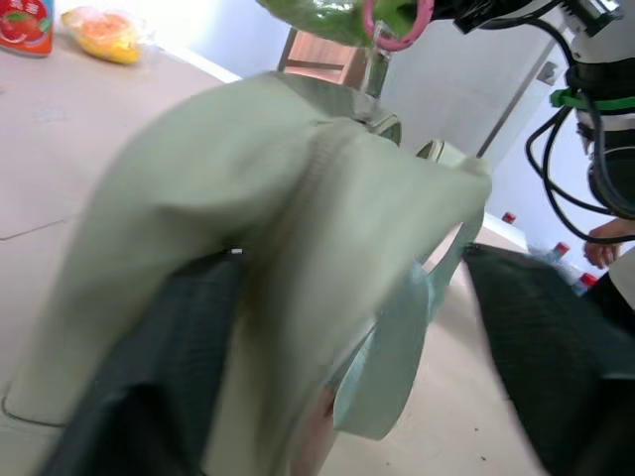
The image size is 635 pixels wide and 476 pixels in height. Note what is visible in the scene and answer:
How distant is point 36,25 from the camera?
0.455m

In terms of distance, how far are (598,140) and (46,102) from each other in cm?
51.4

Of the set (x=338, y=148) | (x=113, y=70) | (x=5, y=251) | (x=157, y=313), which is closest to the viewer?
(x=157, y=313)

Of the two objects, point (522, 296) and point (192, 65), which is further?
point (192, 65)

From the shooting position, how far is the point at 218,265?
0.276 ft

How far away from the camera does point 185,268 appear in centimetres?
8.2

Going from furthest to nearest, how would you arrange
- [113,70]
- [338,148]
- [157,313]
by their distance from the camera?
[113,70]
[338,148]
[157,313]

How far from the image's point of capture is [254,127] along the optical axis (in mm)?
96

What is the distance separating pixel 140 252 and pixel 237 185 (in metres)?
0.025

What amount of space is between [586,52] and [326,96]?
25.3 centimetres

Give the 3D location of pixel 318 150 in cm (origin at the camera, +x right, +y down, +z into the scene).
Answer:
(0.0, -2.2, 9.5)

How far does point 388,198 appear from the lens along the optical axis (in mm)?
90

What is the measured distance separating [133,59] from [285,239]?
24.93 inches

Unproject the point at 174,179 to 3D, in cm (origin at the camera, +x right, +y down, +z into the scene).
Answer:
(-3.1, -1.3, 8.3)

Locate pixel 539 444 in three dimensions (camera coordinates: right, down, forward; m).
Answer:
(0.041, 0.038, 0.071)

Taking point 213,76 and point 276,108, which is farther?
point 213,76

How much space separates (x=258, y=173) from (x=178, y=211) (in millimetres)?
19

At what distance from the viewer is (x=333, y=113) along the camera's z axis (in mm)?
110

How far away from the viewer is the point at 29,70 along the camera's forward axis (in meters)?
0.451

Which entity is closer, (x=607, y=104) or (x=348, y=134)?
(x=348, y=134)

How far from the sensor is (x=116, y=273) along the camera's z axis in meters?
0.082

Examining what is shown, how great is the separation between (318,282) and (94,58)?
2.133ft

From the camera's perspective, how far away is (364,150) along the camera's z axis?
9.6cm
